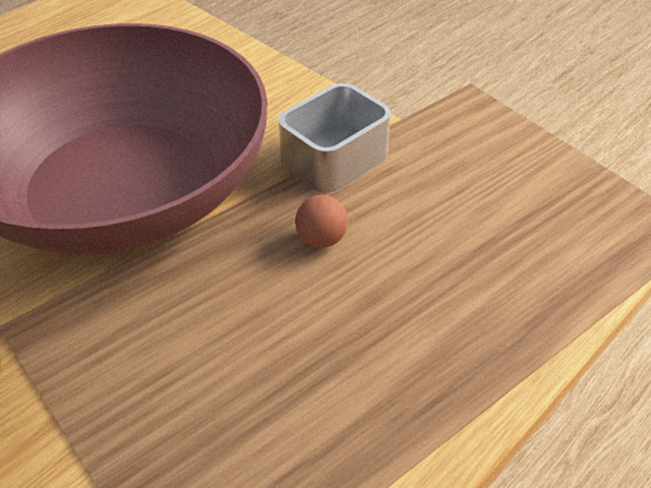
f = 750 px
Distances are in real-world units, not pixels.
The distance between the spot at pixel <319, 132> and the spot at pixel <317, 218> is 14.2 cm.
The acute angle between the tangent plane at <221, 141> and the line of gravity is 47 degrees.
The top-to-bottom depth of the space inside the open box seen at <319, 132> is 4.0 cm.
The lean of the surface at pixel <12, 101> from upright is 34 degrees.
